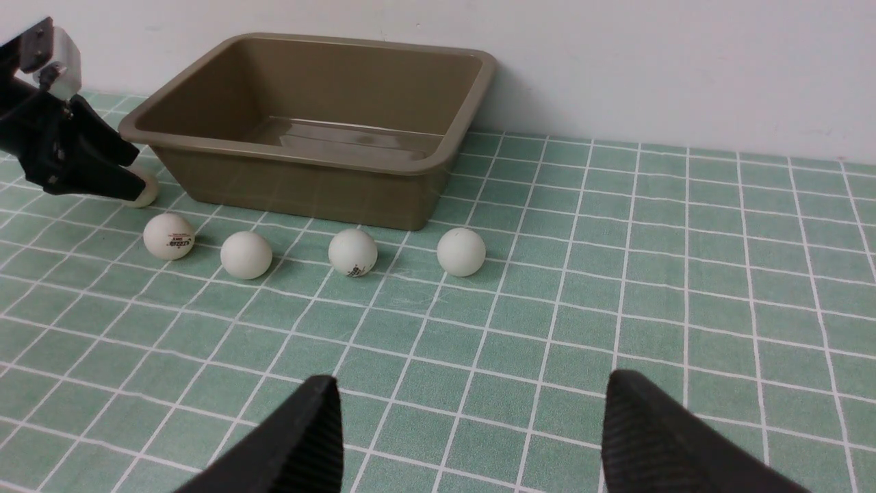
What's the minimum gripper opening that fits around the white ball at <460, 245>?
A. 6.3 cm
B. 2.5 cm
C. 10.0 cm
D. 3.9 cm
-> D
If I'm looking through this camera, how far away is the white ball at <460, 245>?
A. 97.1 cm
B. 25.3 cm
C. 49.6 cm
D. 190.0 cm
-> C
